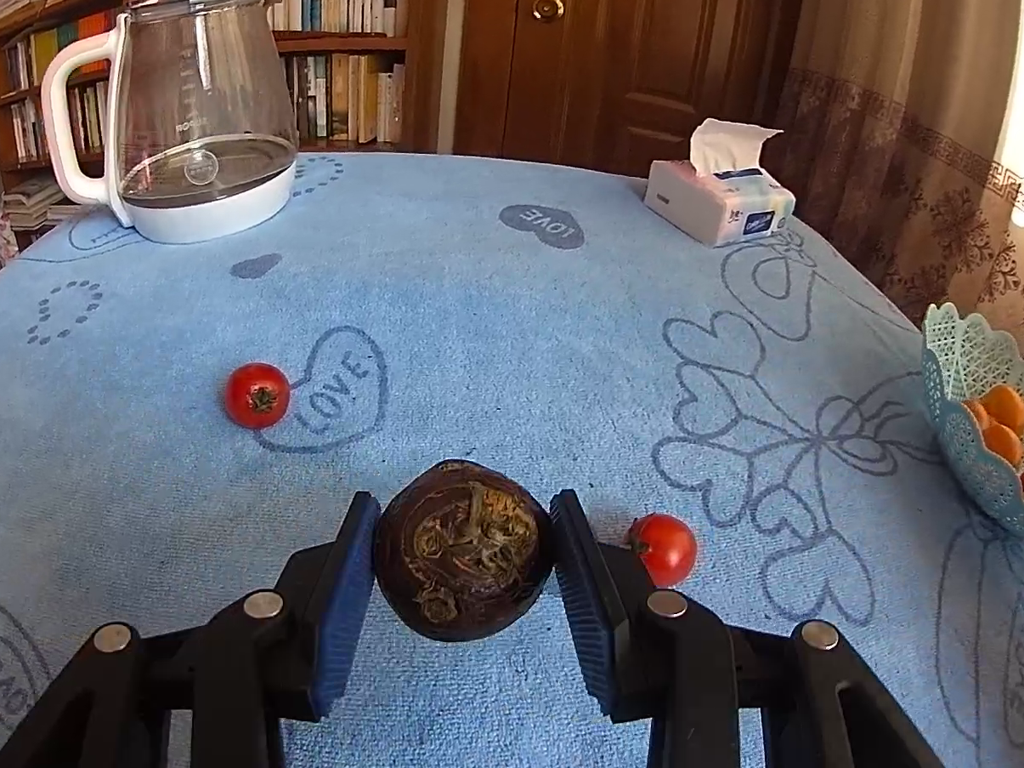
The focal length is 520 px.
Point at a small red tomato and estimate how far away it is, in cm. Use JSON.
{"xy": [255, 390], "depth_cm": 20.4}
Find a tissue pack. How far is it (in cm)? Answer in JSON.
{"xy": [717, 195], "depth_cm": 38.1}
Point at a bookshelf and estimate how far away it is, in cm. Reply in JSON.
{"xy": [420, 49], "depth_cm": 97.4}
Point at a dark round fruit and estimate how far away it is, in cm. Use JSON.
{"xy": [462, 544], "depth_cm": 10.5}
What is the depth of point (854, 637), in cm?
14.6
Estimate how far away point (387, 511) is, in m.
0.116
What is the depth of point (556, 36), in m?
1.080
